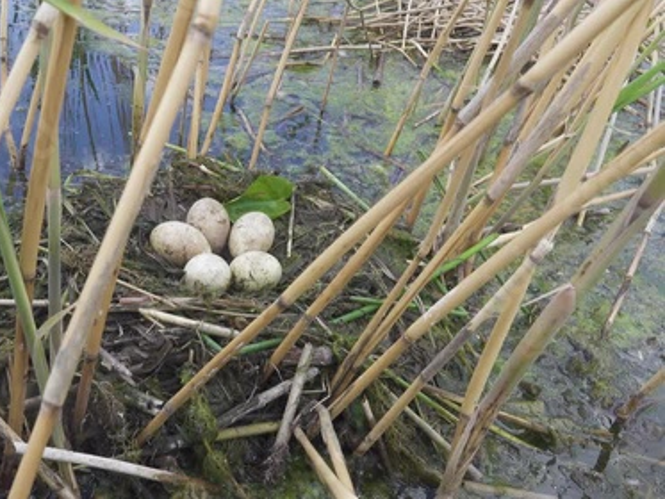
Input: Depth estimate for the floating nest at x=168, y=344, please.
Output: Roughly 679 millimeters
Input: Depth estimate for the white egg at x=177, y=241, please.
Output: Roughly 783 millimeters
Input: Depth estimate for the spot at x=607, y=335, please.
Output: Roughly 799 millimeters
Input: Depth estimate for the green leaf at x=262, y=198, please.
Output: Roughly 866 millimeters
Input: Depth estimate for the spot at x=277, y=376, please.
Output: Roughly 681 millimeters
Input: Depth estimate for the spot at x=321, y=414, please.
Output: Roughly 656 millimeters
